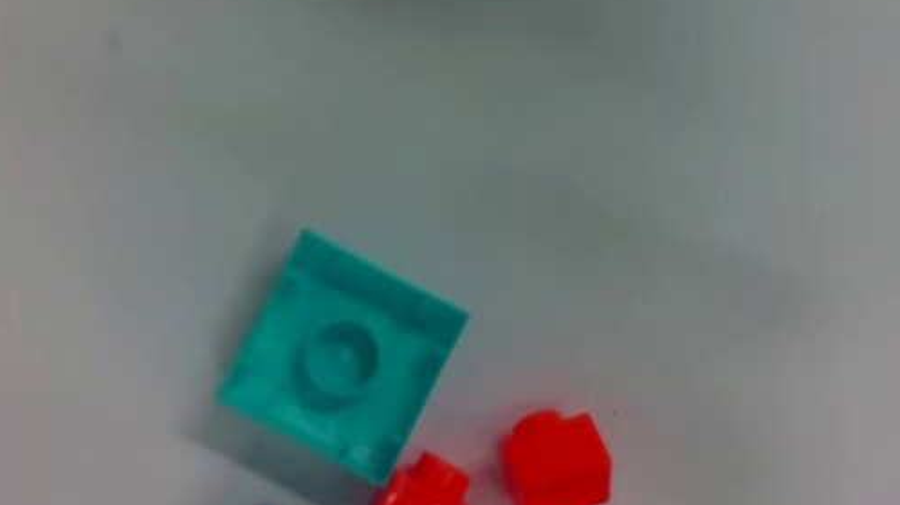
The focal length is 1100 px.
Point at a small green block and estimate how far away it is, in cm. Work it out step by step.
Location: (343, 358)
Edges: (300, 441), (386, 273)
Size in the image = √((386 − 300)² + (441 − 273)²) = 189 px
Actual size ≈ 3.2 cm
Distance = focal length × actual size / size in the image = 1100 × 3.2 / 189 = 18.6 cm
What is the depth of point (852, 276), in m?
0.20
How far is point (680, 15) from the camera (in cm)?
20.8
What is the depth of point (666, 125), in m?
0.20
